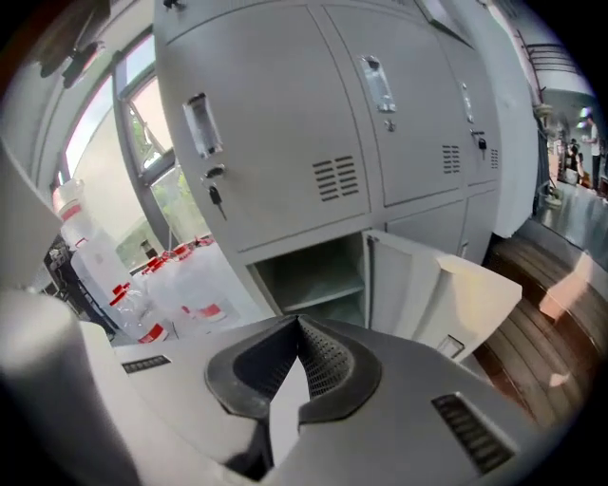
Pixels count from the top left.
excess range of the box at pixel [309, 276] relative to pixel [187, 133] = 34.7 cm
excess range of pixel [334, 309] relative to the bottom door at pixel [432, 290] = 39.9 cm
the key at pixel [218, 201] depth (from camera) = 18.2 cm
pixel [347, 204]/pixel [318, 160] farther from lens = Pixel [347, 204]
